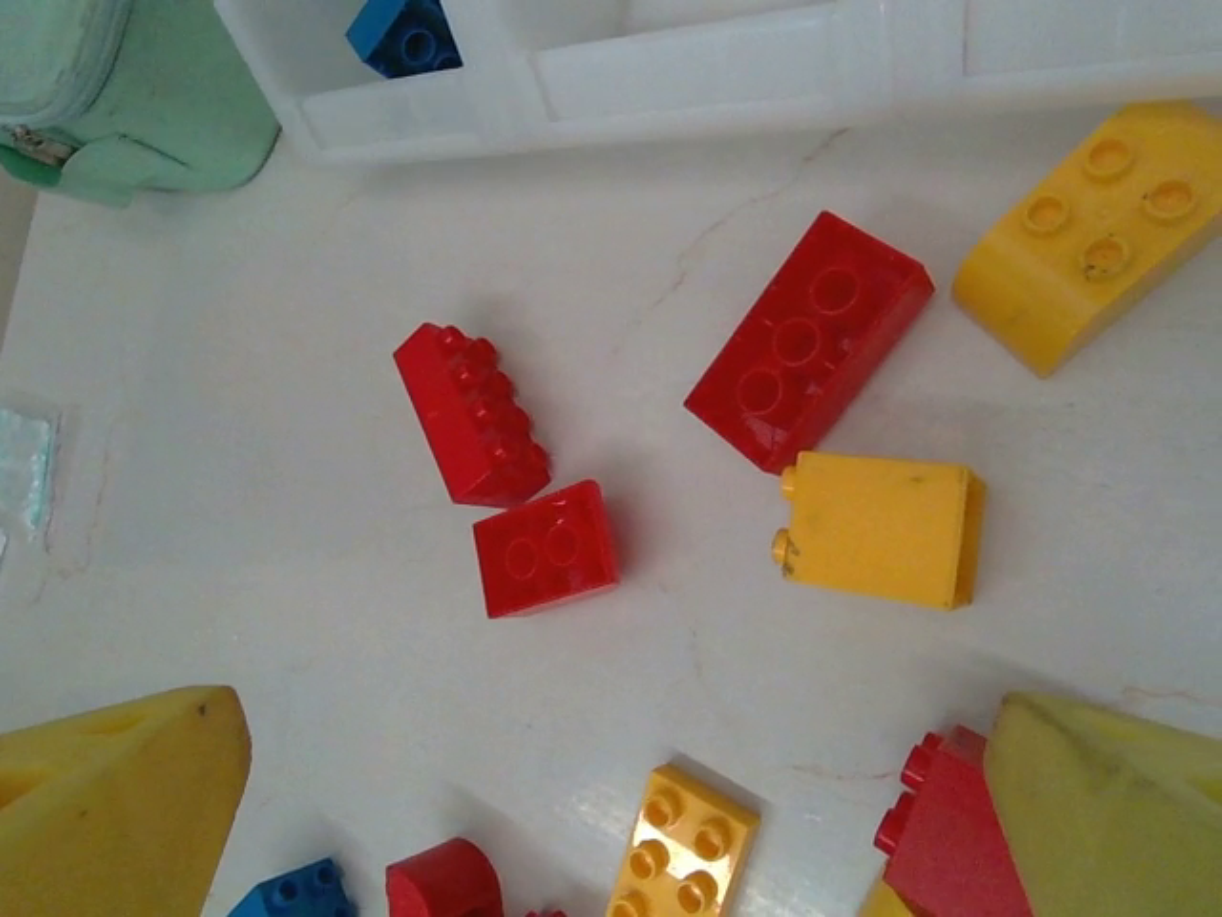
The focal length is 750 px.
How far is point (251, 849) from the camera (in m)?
0.32
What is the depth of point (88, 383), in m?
0.46
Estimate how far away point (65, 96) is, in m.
0.32
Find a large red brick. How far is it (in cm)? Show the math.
Pixel: (810, 341)
Edges: (735, 449), (885, 243)
Apparent size = sqrt((885 - 735)^2 + (449 - 243)^2) = 255 px
True size ≈ 6.4 cm
Distance from the camera = focal length * true size / apparent size = 750 * 6.4 / 255 = 18.8 cm
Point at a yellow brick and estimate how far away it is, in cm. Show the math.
Pixel: (879, 528)
Edges: (871, 595), (887, 458)
Apparent size = sqrt((887 - 871)^2 + (595 - 458)^2) = 138 px
True size ≈ 3.1 cm
Distance from the camera = focal length * true size / apparent size = 750 * 3.1 / 138 = 16.8 cm
